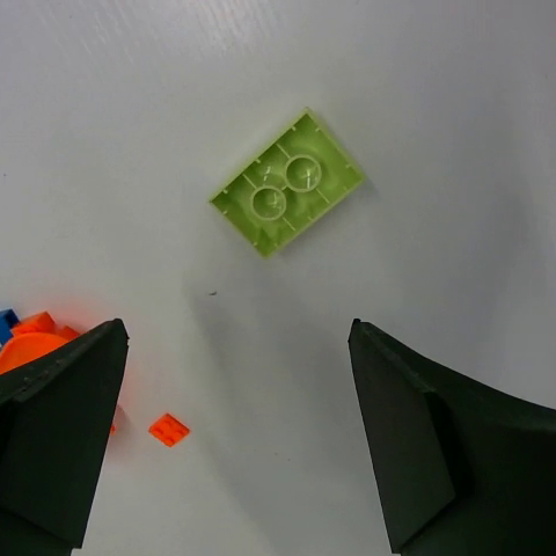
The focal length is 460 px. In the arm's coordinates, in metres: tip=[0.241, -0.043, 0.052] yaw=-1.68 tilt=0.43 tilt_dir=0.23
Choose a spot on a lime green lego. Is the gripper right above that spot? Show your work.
Lime green lego: pixel (304, 174)
Going straight down, the gripper lands at: (259, 266)
Gap right in the picture ≈ 0.018 m
Gap up in the picture ≈ 0.045 m
Picture right, in the arm's axes = (cos(yaw), sin(yaw)) = (cos(-1.68), sin(-1.68)) = (-0.109, -0.994)
Picture up, in the arm's axes = (-sin(yaw), cos(yaw)) = (0.994, -0.109)
Move = gap right * picture right + gap up * picture up = 0.018 * (-0.109, -0.994) + 0.045 * (0.994, -0.109) = (0.043, -0.023) m
Goal = tip + move = (0.241, -0.043) + (0.043, -0.023) = (0.284, -0.066) m
Length of the move = sqrt(0.043^2 + (-0.023)^2) = 0.049 m
Lined up (within 0.02 m)? 0.049 >= 0.02, so no
